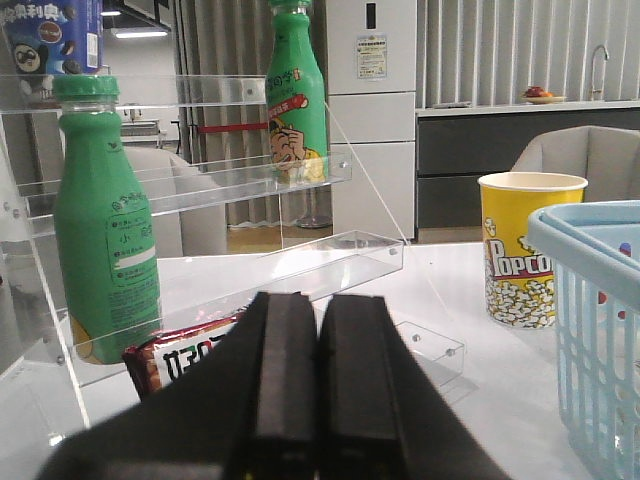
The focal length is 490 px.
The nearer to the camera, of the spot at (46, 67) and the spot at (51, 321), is the spot at (51, 321).
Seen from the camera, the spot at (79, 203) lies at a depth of 336 mm.
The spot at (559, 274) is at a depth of 374 mm.
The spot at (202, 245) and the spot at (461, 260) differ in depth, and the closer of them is the spot at (461, 260).
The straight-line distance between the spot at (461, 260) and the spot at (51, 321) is 676 mm.
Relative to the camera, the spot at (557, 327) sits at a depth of 396 mm.
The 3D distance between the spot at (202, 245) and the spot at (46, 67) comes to 1308 mm.
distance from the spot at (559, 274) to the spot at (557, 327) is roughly 50 mm
